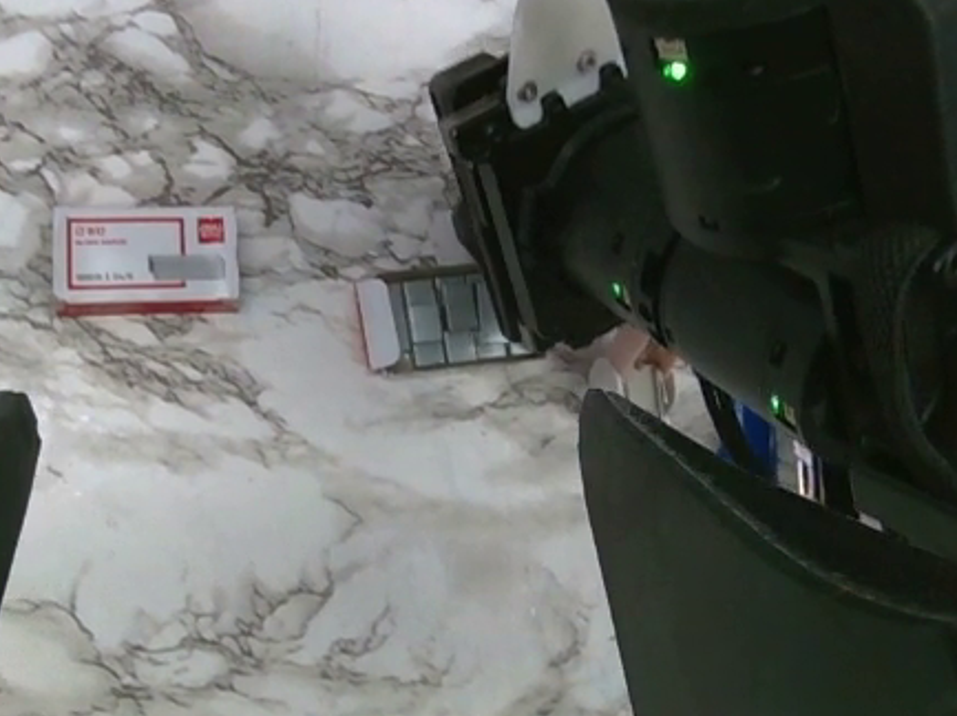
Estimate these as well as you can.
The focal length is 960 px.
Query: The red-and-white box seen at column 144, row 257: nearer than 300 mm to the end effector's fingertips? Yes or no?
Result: Yes
